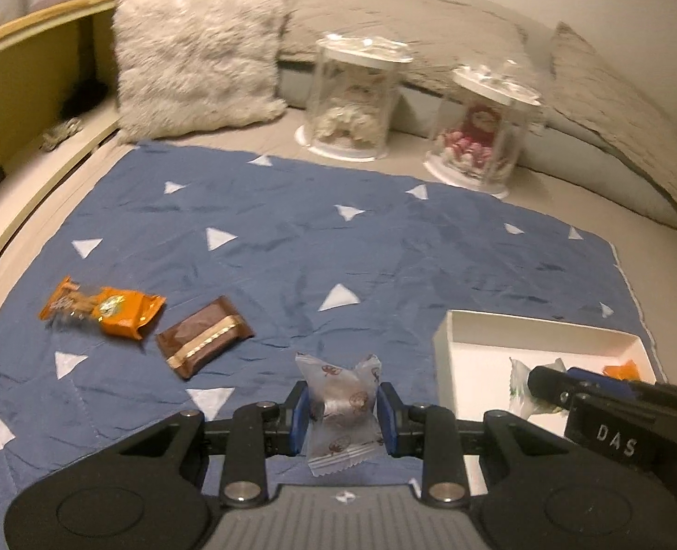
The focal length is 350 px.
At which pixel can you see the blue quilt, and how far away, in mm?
[392,249], 456 mm

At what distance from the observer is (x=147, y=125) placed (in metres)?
0.538

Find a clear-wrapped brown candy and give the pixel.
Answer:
[341, 410]

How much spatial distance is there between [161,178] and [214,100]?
22.1 cm

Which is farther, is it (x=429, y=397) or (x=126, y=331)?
(x=429, y=397)

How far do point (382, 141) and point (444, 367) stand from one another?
521mm

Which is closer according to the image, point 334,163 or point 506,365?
point 506,365

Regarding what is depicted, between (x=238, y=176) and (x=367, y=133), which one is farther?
(x=367, y=133)

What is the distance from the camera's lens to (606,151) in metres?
0.767

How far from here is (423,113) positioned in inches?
30.04

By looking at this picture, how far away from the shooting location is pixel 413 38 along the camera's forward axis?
0.682 m

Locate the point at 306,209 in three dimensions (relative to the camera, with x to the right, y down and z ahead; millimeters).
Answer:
(-45, -94, 490)

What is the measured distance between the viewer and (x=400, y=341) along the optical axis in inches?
14.33

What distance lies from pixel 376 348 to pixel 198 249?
0.241 meters

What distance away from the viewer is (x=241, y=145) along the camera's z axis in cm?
62.3

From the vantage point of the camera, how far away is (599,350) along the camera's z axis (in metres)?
0.373

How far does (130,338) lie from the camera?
0.977 feet

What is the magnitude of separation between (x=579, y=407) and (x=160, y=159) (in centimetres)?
61.5

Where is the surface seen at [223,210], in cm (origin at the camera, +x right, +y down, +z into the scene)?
(-15.8, -9.0, 45.3)
